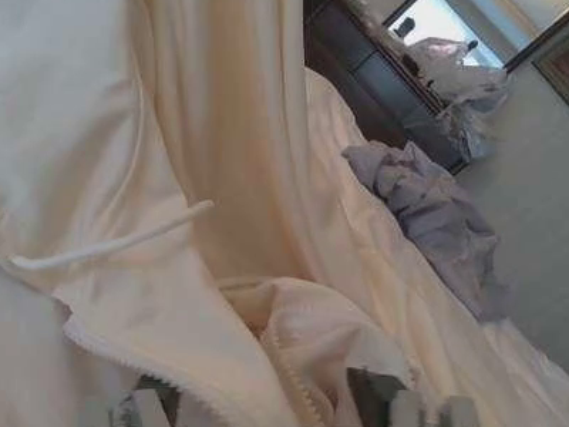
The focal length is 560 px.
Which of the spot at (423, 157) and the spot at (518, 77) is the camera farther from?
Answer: spot at (518, 77)
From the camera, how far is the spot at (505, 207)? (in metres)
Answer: 3.39
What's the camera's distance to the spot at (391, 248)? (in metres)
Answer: 0.79
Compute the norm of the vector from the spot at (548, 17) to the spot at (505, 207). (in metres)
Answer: 1.04
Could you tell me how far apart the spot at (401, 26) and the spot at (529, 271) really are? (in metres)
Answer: 1.62
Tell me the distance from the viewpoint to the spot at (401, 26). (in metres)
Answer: 3.39
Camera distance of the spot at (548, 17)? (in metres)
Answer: 3.20
